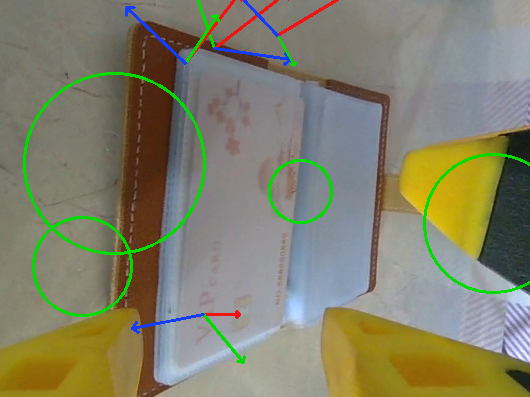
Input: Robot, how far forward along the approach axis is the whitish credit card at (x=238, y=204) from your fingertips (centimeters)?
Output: 4.6 cm
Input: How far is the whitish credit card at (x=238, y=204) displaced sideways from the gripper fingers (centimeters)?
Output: 0.3 cm right
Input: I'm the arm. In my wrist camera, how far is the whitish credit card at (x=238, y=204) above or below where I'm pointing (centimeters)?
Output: 0.6 cm up
